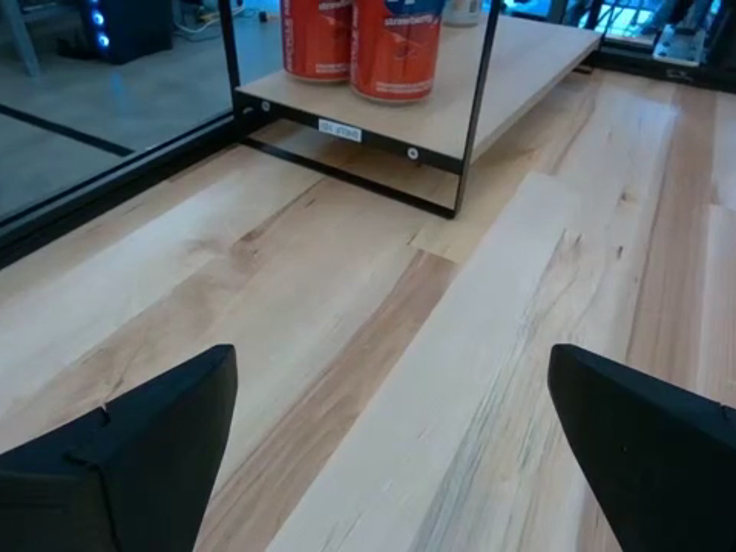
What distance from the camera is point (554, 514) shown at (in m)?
0.19

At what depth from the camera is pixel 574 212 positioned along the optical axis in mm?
367

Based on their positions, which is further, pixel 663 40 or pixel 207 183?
pixel 663 40

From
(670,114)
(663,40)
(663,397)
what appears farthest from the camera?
(663,40)

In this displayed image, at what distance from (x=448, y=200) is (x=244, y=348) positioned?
0.637 feet

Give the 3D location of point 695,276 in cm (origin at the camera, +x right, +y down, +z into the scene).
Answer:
(20.5, 0.1, 31.7)

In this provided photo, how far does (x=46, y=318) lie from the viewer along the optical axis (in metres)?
0.25

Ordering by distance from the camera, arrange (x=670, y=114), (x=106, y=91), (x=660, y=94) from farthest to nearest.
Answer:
1. (x=106, y=91)
2. (x=660, y=94)
3. (x=670, y=114)

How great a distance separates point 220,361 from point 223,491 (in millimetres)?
119

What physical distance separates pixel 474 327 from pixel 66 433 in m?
0.23

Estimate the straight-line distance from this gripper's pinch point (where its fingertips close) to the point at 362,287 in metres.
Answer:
0.18

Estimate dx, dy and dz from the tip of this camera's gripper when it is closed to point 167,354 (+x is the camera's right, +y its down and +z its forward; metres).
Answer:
(-0.104, 0.018, 0.129)

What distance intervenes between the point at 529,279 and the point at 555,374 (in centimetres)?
20.6

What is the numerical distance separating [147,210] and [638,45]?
658mm

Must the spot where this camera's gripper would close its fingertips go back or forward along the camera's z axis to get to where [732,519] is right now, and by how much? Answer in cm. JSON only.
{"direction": "back", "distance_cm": 4.6}

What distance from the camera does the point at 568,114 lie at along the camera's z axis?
51.7 centimetres

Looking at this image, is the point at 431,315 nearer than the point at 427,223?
Yes

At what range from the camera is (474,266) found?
31.0cm

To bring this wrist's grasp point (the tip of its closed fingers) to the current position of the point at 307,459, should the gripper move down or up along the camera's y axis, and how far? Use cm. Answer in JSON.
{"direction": "down", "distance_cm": 5.5}

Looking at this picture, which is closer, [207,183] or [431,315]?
[431,315]

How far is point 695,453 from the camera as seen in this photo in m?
0.07

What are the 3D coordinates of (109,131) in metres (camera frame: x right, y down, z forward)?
(-1.112, -0.622, 2.083)

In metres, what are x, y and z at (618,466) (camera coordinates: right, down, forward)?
(0.042, 0.032, 0.085)

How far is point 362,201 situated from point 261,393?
178 mm

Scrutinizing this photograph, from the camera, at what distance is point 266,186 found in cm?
37.0

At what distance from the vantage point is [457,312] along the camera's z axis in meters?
0.28

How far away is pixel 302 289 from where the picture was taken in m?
0.28
